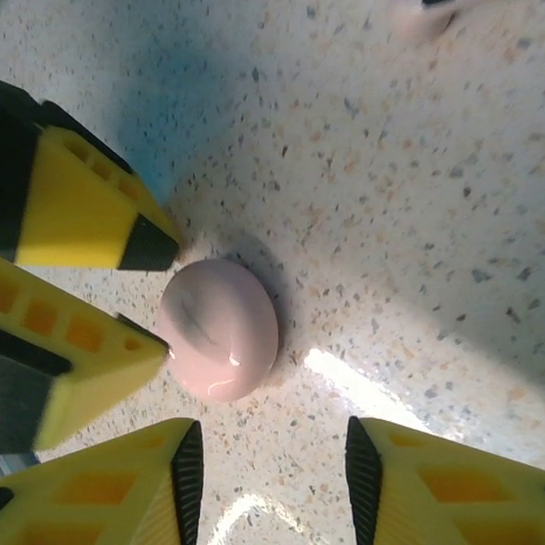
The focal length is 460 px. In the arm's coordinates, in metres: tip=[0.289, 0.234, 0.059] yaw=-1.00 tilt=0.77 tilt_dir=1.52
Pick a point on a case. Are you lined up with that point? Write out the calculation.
Case: pixel (219, 330)
Spot straight below the gripper: (382, 382)
Gap right in the image ≈ -0.048 m
Gap up in the image ≈ 0.013 m
Image right, in the arm's axes = (cos(yaw), sin(yaw)) = (cos(-1.00), sin(-1.00)) = (0.540, -0.841)
Image up, in the arm's axes = (-sin(yaw), cos(yaw)) = (0.841, 0.540)
Move = gap right × image right + gap up × image up = -0.048 × (0.540, -0.841) + 0.013 × (0.841, 0.540) = (-0.015, 0.047) m
New position = tip + move = (0.289, 0.234) + (-0.015, 0.047) = (0.274, 0.281) m
Distance to move = √((-0.015)² + 0.047²) = 0.049 m
Lined up (within 0.02 m)? 0.049 ≥ 0.02, so no
